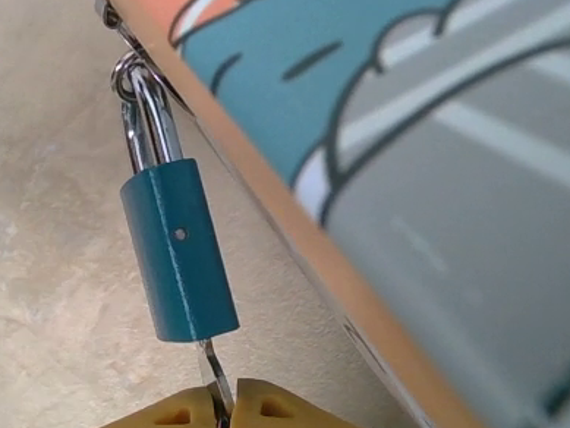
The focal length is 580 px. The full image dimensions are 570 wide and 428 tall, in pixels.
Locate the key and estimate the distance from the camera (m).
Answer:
[214, 373], 0.091 m

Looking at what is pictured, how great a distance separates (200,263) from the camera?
0.252 ft

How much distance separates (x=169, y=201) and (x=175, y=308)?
14mm

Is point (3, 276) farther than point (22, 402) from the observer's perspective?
Yes

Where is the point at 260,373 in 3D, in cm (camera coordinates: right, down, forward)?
(-0.6, 3.5, 12.9)

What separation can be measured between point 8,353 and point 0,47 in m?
0.156

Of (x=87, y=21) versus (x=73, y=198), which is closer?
(x=73, y=198)

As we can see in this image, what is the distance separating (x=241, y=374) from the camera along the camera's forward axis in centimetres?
13.1

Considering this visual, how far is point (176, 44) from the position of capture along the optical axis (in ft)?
0.234

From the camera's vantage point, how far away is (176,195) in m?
0.077

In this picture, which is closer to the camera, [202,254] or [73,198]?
[202,254]

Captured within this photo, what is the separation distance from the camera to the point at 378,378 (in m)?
0.118

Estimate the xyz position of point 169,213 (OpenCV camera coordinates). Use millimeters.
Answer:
(-16, 0, 77)

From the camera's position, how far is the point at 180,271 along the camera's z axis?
7.6cm

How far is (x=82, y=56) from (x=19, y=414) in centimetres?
13.4

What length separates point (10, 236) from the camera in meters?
0.191

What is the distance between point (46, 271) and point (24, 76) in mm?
102

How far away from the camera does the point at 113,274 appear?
0.530 feet

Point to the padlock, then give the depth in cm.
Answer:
(179, 249), 7.6 cm
